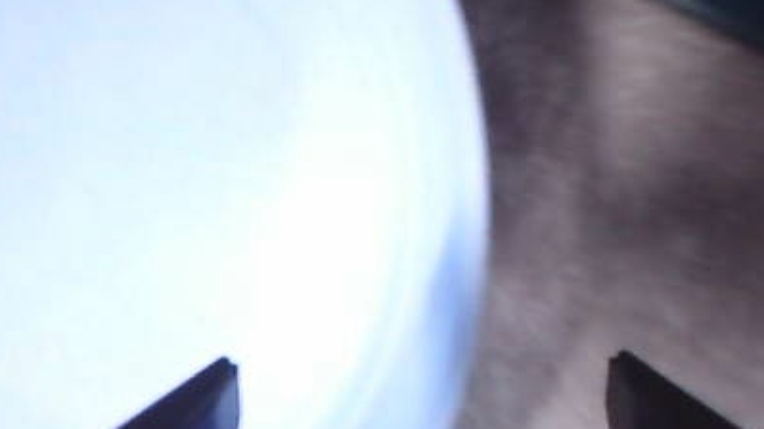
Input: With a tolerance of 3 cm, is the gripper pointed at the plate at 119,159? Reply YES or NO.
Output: NO
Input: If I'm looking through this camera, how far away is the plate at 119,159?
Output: About 19.1 cm
